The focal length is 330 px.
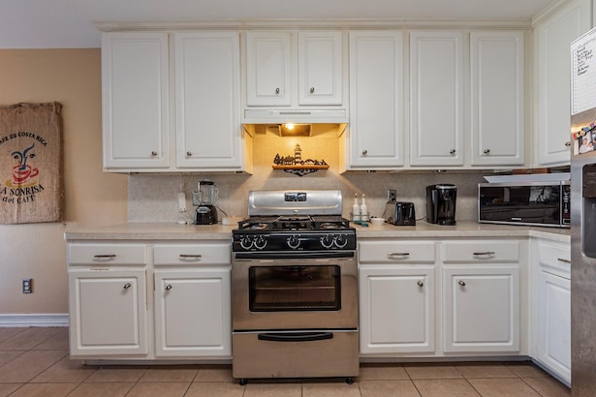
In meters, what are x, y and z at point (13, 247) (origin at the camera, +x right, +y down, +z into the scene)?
(-2.49, 0.43, 2.84)

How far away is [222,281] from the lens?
2.06 m

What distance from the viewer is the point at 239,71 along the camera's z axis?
2.33m

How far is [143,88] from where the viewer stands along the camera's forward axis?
2336mm

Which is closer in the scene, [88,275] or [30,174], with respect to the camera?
[88,275]

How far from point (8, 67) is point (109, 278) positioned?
2254mm

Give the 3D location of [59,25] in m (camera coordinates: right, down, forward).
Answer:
(-1.78, -1.29, 2.42)

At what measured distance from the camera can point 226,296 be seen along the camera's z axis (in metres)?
2.05

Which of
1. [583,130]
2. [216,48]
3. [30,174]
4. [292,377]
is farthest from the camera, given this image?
[30,174]

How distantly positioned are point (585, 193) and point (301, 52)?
6.01 ft

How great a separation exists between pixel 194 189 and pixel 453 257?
6.67 feet

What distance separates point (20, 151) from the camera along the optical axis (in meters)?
2.77

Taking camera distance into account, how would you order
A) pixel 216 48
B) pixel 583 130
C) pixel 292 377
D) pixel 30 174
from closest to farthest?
1. pixel 583 130
2. pixel 292 377
3. pixel 216 48
4. pixel 30 174

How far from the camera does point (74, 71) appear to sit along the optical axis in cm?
282

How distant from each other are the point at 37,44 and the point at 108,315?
7.79ft

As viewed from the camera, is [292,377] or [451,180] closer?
[292,377]

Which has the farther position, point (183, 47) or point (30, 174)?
point (30, 174)

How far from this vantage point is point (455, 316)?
208 centimetres

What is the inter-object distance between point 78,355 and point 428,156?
2.73 metres

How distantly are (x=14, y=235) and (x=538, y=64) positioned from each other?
173 inches

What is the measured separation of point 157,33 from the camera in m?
2.33

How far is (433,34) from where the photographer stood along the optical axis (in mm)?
2338

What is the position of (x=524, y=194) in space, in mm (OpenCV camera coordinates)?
(1538, -30, 2214)
